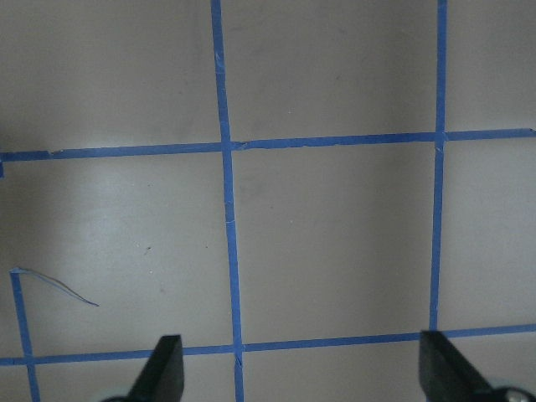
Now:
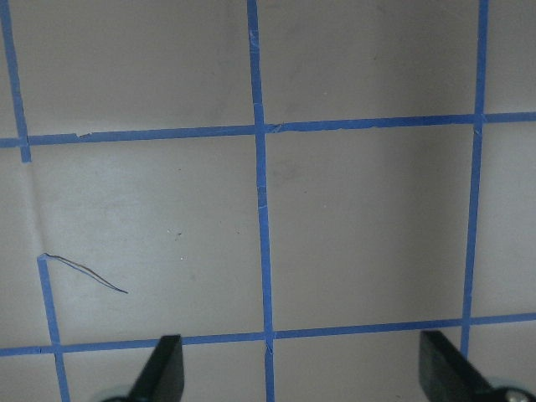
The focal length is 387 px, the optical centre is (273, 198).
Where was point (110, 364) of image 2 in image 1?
[82, 376]
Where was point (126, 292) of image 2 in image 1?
[97, 305]
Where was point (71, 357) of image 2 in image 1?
[44, 368]
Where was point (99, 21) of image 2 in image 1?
[70, 43]
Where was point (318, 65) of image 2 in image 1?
[282, 85]
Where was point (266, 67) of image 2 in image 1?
[232, 87]
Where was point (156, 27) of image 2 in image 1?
[125, 49]
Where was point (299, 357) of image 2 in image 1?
[268, 369]
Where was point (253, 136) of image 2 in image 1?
[220, 153]
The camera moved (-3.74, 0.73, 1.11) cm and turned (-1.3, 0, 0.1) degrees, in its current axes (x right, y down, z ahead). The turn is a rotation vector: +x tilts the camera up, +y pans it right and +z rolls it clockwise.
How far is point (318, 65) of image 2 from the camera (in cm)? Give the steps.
Match in image 1: (282, 85)
Lens distortion: small
With the camera's turn undone = (282, 85) rotated by (1.3, 0, -0.1) degrees = (282, 75)
Shift in x = 282 - 318 = -36 px
Pixels from centre = 282 - 273 = 9 px
Depth = (focal length * move right - pixels from centre * move ahead) / shift = (387 * (-3.74) - 9 * 1.11) / (-36) = (-1447.38 - 9.99) / (-36) = -1457.37 / (-36) = 40.5 cm
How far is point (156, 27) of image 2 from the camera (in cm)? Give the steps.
Match in image 1: (125, 49)
Lens distortion: small
With the camera's turn undone = (125, 49) rotated by (1.3, 0, -0.1) degrees = (123, 39)
Shift in x = 123 - 156 = -33 px
Pixels from centre = 123 - 273 = -150 px
Depth = (focal length * move right - pixels from centre * move ahead) / shift = (387 * (-3.74) - (-150) * 1.11) / (-33) = (-1447.38 - (-166.5)) / (-33) = -1280.88 / (-33) = 38.8 cm
